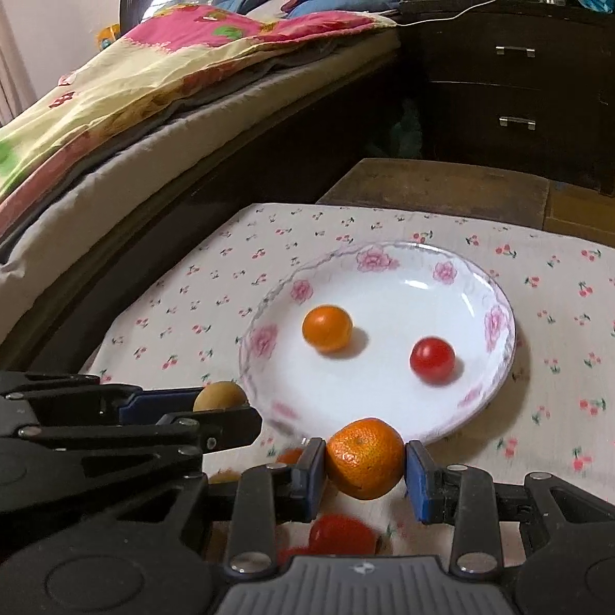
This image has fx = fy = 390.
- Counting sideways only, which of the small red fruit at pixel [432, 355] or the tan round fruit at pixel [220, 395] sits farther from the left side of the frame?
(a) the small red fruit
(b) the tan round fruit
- (a)
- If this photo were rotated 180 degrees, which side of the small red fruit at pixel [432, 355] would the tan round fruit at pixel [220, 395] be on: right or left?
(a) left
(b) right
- (b)
